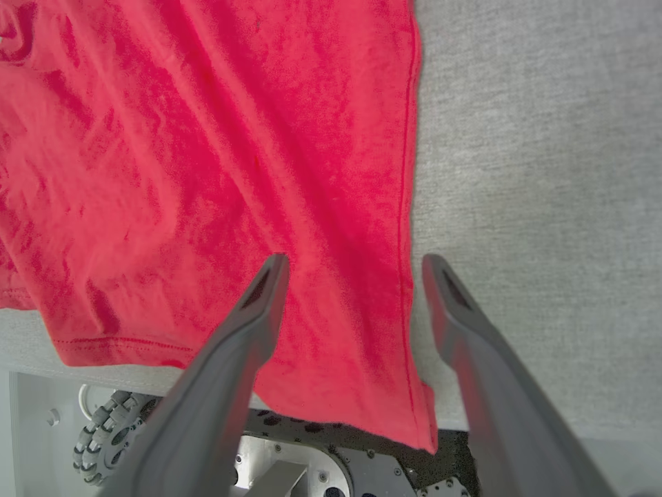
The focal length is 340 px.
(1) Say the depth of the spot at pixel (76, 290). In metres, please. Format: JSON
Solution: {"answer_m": 0.205}
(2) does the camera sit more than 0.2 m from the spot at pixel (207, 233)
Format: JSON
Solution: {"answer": false}
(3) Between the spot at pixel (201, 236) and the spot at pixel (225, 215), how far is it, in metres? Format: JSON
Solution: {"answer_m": 0.016}
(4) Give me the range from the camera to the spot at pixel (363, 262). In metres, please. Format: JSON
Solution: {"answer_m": 0.147}
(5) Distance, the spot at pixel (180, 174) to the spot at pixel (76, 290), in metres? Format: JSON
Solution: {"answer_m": 0.104}
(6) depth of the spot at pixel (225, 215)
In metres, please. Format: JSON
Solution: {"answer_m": 0.167}
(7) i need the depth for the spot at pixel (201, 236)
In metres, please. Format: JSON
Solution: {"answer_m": 0.167}
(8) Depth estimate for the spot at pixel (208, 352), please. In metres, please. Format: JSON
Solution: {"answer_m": 0.073}
